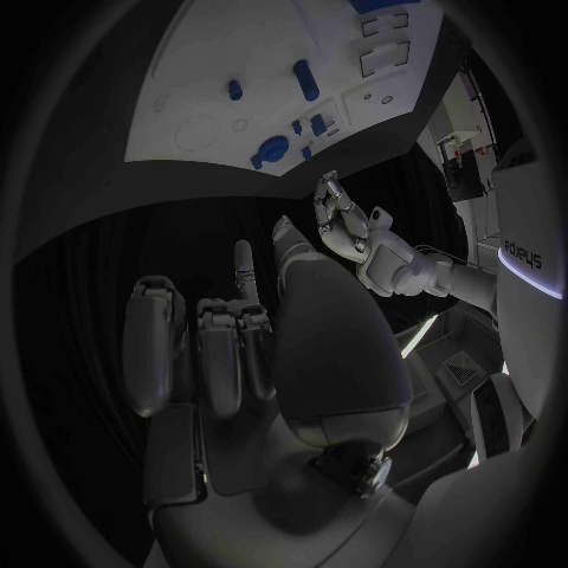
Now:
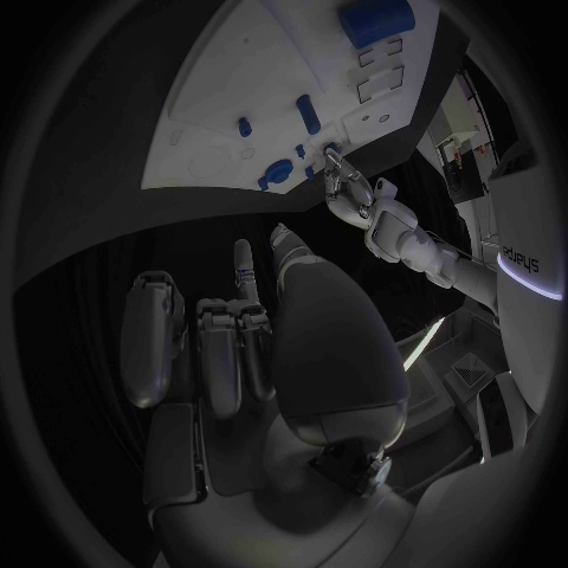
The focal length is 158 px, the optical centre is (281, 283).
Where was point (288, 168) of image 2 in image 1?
[283, 146]
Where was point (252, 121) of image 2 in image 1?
[244, 85]
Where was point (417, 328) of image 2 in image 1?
[411, 323]
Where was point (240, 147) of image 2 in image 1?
[232, 117]
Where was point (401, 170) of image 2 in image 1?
[401, 164]
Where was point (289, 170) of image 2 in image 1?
[284, 149]
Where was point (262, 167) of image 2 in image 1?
[255, 143]
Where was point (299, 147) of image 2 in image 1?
[296, 123]
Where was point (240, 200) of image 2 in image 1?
[233, 180]
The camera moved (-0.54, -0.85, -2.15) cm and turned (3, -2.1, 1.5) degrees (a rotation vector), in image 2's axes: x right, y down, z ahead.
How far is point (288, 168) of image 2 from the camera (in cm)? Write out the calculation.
Same point in image 1: (283, 146)
Lens distortion: too large to triangulate
Depth ≈ 29.0 cm
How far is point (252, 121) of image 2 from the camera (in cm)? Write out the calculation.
Same point in image 1: (244, 85)
Lens distortion: too large to triangulate
Depth ≈ 14.3 cm
